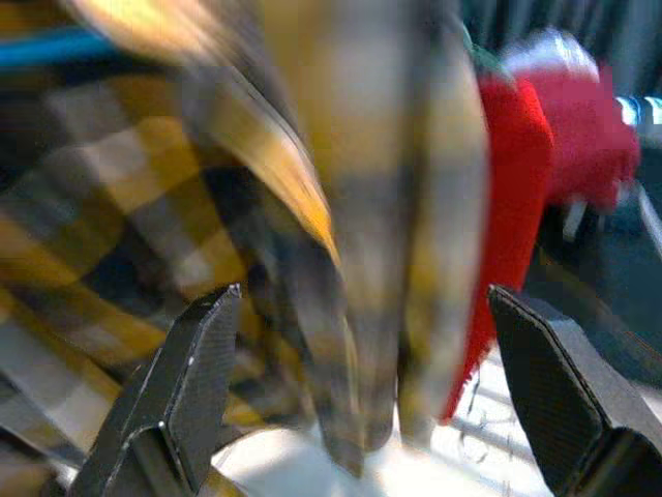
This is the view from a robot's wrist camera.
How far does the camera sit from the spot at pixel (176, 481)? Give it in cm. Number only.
7
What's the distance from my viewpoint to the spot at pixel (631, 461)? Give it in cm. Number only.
7
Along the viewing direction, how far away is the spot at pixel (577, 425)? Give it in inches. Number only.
3
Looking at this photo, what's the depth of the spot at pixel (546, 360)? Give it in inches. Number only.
3
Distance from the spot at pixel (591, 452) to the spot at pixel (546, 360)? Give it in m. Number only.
0.02
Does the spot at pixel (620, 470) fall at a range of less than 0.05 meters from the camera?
No
